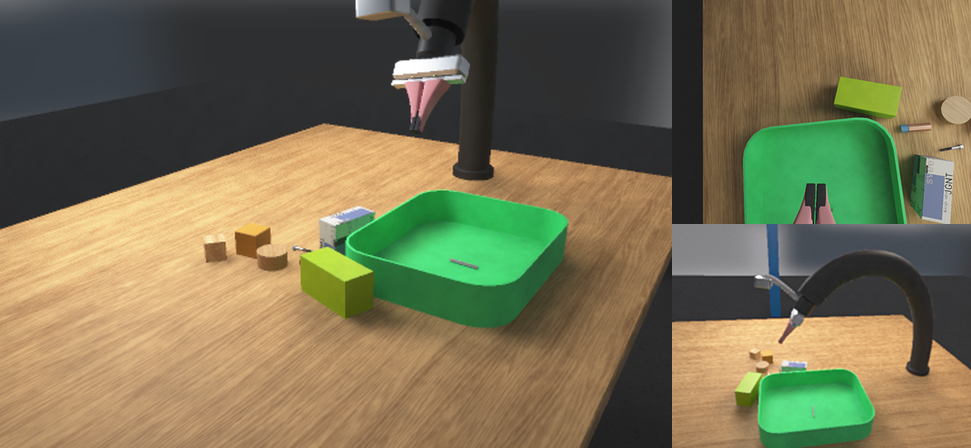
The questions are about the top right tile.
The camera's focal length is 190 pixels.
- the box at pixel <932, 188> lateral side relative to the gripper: right
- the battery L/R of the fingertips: right
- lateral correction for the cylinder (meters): right: 0.223
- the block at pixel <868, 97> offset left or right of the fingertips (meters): right: 0.078
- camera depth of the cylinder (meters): 0.313
